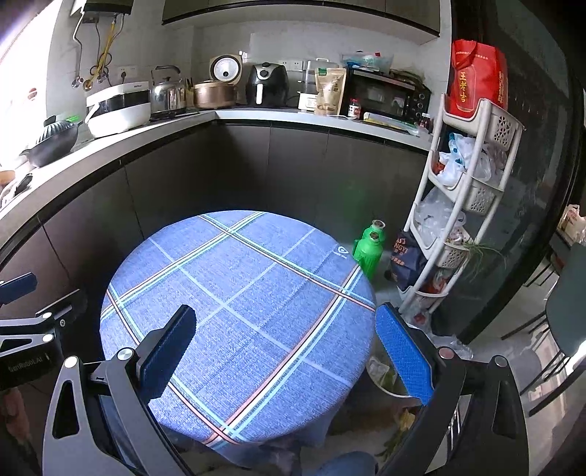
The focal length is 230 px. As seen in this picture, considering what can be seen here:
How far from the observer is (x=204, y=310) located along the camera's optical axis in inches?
14.88

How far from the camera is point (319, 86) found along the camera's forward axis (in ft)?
3.43

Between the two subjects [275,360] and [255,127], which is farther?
[255,127]

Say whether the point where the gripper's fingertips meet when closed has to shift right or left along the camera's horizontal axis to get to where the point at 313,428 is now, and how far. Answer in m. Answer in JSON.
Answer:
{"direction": "right", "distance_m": 0.040}

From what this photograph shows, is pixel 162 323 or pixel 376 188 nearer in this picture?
pixel 162 323

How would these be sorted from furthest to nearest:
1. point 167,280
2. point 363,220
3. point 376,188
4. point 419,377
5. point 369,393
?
point 363,220 → point 376,188 → point 369,393 → point 167,280 → point 419,377

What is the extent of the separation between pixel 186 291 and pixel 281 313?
0.630 ft

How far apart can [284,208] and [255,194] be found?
0.20m

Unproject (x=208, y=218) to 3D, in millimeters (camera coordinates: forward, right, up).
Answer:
(610, -224, 79)

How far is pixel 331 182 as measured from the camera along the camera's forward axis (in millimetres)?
1207

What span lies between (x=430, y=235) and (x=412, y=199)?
0.40m

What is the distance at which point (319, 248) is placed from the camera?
1.774ft

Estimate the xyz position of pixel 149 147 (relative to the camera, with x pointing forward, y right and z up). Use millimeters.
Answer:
(655, -502, 363)

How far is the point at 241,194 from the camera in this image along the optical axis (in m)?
1.33

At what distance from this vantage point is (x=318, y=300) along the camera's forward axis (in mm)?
417

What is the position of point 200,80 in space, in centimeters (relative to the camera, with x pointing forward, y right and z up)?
(124.2, -63.9, 123.2)

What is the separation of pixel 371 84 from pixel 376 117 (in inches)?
11.11

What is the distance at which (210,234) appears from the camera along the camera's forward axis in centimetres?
55.3

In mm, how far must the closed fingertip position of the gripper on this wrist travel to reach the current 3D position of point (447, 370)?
93

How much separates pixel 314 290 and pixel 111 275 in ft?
2.12

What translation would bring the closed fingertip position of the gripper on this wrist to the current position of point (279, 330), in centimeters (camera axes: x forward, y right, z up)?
(23.4, -1.4, -10.5)

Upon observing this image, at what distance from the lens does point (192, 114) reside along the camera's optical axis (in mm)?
915

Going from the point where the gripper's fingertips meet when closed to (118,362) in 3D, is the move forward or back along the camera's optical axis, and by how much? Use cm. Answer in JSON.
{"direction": "back", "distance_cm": 7.2}

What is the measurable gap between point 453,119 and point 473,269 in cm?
64.1

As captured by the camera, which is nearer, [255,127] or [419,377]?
[419,377]

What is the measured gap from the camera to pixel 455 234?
817 millimetres

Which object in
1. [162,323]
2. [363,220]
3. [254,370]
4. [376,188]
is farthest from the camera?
[363,220]
